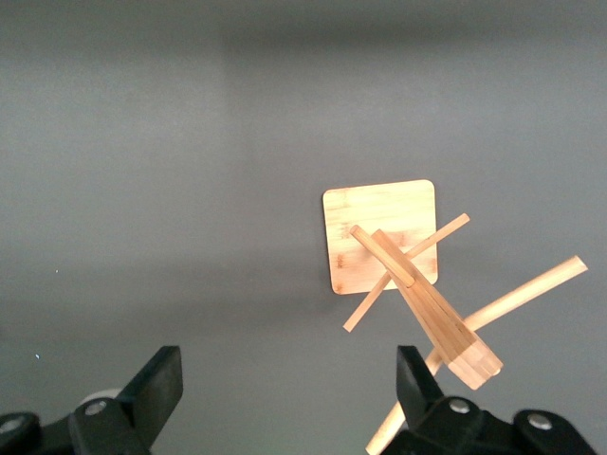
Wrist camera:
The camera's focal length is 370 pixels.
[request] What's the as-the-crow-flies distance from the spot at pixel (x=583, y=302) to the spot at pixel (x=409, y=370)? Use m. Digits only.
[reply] 0.608
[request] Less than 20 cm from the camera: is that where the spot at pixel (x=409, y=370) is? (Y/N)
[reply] Y
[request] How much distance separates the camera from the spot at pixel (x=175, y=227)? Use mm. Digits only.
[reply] 554
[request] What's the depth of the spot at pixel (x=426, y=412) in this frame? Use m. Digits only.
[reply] 0.113
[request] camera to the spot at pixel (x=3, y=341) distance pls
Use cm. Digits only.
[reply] 59.0
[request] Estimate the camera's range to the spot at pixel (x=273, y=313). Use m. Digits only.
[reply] 0.579
